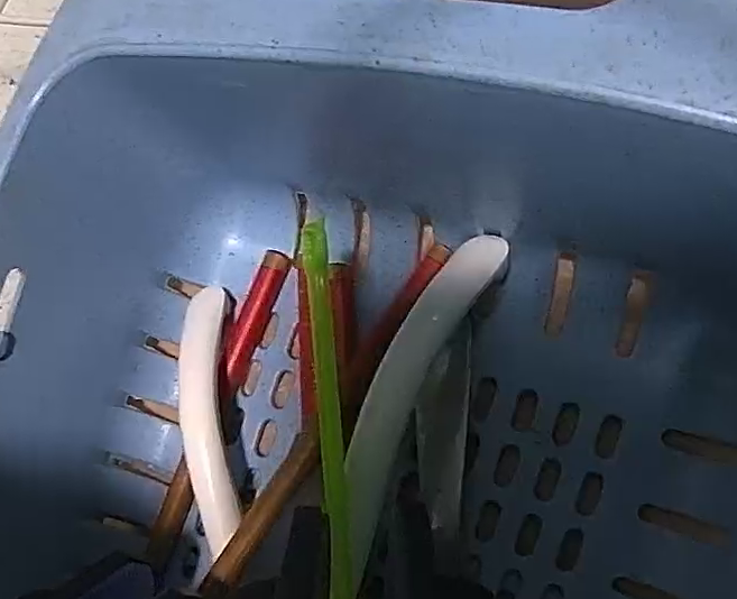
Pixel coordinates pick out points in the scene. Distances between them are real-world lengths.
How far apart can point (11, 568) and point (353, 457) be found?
101 mm

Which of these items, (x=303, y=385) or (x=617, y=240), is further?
(x=303, y=385)

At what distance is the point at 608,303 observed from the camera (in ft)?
0.505

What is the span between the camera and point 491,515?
15.5cm

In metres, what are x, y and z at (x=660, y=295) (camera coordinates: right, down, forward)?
(0.066, -0.002, 0.147)

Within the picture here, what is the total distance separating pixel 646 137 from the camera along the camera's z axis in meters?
0.098

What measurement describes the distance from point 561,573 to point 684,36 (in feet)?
0.376

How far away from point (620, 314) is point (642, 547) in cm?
5.3

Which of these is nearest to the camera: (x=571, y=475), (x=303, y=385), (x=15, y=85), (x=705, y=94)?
(x=705, y=94)

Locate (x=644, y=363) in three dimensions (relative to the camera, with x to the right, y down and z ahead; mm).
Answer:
(63, 14, 150)

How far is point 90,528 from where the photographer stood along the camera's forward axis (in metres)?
0.179

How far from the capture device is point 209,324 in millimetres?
180

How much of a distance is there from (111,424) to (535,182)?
0.129 m

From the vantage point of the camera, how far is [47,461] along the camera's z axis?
0.535 feet

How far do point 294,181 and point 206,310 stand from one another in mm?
42

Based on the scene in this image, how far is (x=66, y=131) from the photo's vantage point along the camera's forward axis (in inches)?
5.76

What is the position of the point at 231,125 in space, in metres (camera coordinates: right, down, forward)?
(-0.030, -0.039, 0.149)

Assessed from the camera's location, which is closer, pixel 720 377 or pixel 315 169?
pixel 720 377

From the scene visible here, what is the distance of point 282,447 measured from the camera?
0.573 ft

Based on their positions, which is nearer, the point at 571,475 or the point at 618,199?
the point at 618,199

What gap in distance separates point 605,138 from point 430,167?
0.043 metres

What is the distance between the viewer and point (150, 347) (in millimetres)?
188

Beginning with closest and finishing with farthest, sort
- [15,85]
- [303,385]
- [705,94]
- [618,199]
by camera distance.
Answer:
[705,94] < [618,199] < [303,385] < [15,85]
